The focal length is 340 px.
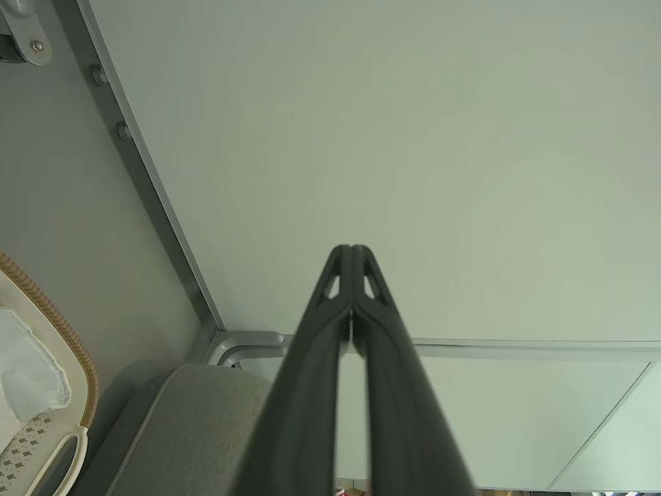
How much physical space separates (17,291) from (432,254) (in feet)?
2.069

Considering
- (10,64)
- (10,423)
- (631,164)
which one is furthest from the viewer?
(631,164)

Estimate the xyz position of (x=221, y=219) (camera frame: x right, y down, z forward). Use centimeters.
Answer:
(-22.1, -6.0, 69.9)

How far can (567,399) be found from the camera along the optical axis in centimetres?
89.1

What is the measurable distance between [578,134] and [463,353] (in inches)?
22.28

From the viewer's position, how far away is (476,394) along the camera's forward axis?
0.936m

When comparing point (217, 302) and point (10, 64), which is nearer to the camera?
point (10, 64)

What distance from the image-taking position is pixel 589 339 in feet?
2.532

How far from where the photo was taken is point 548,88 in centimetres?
45.5

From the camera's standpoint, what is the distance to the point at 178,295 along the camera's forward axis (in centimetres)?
85.1

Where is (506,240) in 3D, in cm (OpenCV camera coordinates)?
(34.0, -1.4, 63.0)

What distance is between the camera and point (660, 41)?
39.3 cm

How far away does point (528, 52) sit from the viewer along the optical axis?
433 millimetres

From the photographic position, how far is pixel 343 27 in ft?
1.496

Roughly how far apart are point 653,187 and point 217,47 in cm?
72.7

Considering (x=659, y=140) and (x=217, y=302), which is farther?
(x=217, y=302)

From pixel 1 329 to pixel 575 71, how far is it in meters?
0.779

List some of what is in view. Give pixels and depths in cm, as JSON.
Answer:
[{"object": "basket", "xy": [70, 368], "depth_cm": 41.6}]
